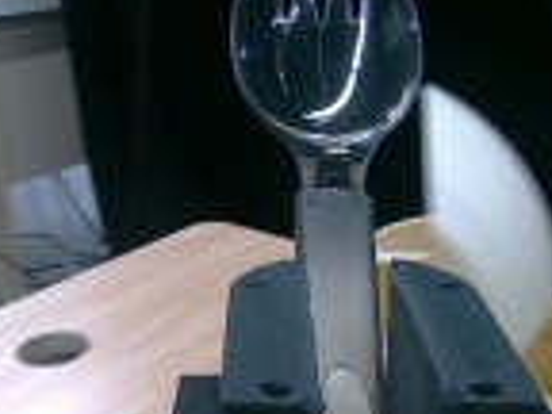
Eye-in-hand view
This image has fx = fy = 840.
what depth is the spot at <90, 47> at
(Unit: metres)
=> About 1.572 m
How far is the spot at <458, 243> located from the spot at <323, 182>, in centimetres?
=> About 8.5 cm
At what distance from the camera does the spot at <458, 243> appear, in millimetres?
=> About 195 mm
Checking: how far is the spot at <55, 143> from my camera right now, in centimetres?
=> About 182.3 cm
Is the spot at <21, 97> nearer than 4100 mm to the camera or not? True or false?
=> True
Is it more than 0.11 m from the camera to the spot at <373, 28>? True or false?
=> True
